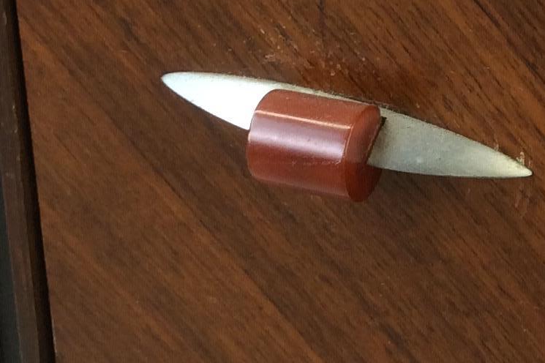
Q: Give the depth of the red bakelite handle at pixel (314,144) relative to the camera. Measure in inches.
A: 21.6 in.
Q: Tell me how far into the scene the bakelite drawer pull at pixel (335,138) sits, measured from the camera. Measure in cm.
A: 54.8 cm.
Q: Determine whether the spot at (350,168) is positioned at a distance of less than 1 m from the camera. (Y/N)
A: Y.
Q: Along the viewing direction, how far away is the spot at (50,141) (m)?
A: 0.614 m.
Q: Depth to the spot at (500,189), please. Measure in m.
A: 0.556 m.
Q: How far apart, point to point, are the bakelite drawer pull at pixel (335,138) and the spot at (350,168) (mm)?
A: 7 mm.
